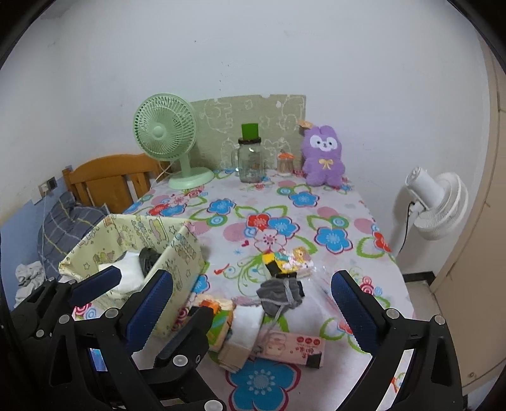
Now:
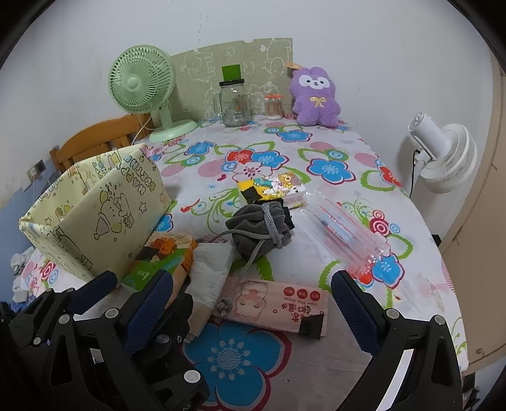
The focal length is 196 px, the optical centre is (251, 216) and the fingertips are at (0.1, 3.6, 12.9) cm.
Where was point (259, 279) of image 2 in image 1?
[280, 331]
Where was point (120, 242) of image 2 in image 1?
[173, 302]
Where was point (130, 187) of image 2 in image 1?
[180, 259]
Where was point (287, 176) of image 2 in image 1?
[300, 252]
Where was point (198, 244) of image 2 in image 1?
[236, 306]
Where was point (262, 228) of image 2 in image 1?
[283, 298]
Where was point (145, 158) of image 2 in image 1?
[189, 233]
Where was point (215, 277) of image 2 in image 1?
[251, 331]
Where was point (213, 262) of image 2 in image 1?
[249, 320]
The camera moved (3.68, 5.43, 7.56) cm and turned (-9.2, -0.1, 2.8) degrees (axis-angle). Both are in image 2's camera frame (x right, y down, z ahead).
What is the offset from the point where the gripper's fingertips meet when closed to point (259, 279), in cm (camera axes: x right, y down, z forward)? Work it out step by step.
In image 1: (280, 331)
Lens distortion: too large to triangulate
Depth by eye: about 15.8 cm
Right of the camera: about 0.7 cm
Down from the camera: about 5.3 cm
From the fingertips = (right, down, depth) - fingertips = (0.7, 5.3, 15.8) - (0.1, 3.6, 12.9) = (0.6, 1.7, 2.9) cm
Is that point where the fingertips would close? no
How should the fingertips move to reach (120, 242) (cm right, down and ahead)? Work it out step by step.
In image 1: (173, 302)
Lens distortion: too large to triangulate
Depth by eye: about 16.7 cm
Right of the camera: about -13.5 cm
Down from the camera: about 2.7 cm
From the fingertips = (right, down, depth) - fingertips = (-13.5, 2.7, 16.7) - (0.1, 3.6, 12.9) = (-13.6, -0.9, 3.8) cm
Is that point where the fingertips would close? no
